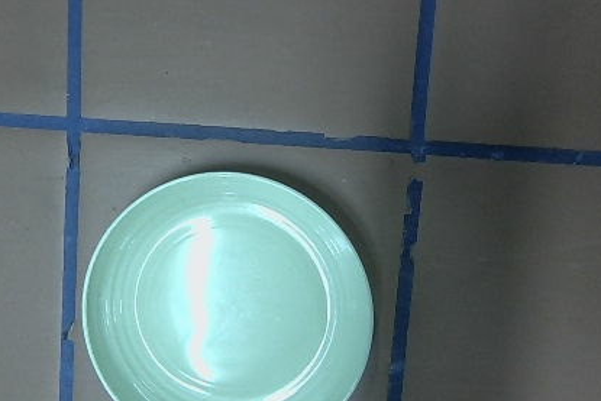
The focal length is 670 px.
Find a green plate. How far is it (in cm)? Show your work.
Position in the image: (228, 311)
Edge pixels: (83, 314), (372, 314)
Size in the image = 372 − 83 = 289 px
Actual size ≈ 20.6 cm
Distance from the camera = focal length × actual size / size in the image = 670 × 20.6 / 289 = 47.8 cm
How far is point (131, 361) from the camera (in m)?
0.49
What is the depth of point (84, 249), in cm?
49.3
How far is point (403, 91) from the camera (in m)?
0.46
